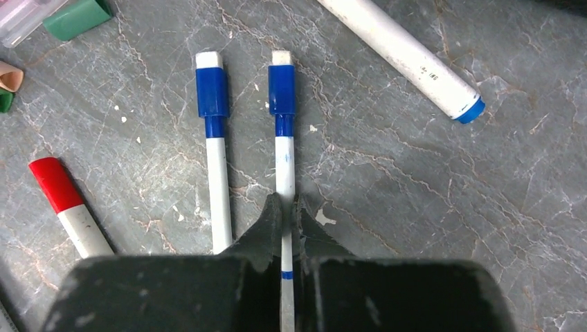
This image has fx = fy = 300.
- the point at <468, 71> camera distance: 0.146 metres.
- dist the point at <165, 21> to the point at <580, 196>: 0.226 metres.
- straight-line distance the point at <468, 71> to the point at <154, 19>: 0.162 metres.
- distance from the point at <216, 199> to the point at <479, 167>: 0.132 metres.
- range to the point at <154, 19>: 0.155 metres.
